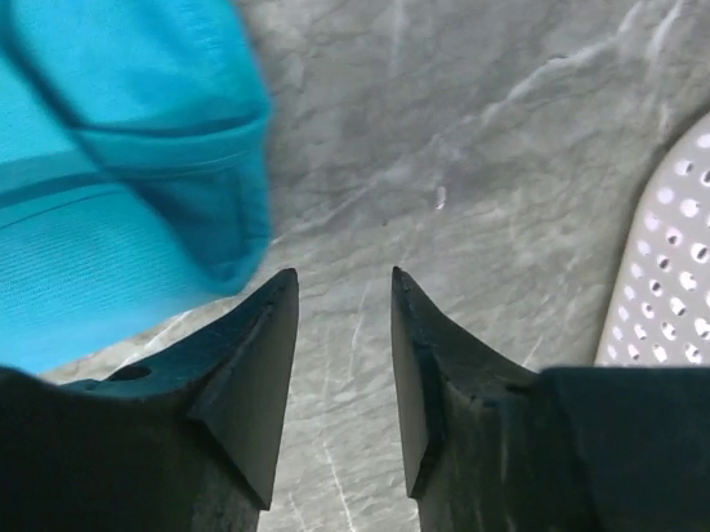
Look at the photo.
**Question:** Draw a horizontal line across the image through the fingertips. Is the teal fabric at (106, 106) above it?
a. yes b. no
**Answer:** a. yes

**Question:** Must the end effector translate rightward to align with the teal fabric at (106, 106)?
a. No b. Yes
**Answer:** a. No

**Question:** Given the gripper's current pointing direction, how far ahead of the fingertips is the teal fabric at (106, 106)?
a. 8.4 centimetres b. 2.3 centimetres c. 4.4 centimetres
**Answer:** b. 2.3 centimetres

